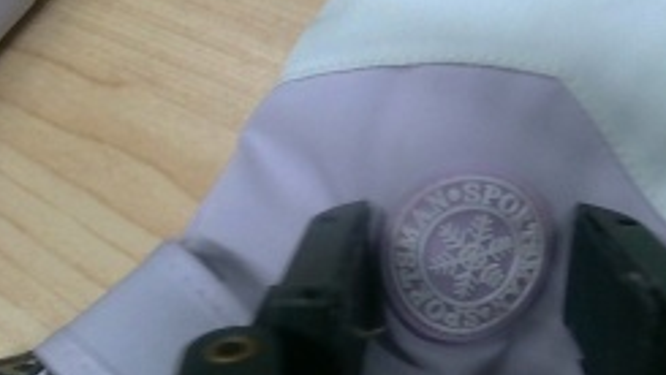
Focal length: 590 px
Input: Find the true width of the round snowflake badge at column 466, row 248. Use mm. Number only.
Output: 26
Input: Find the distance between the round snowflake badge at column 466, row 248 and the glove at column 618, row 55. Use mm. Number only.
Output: 41
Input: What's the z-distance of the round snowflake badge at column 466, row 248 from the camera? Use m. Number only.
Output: 0.09
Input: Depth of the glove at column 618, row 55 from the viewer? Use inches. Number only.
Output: 4
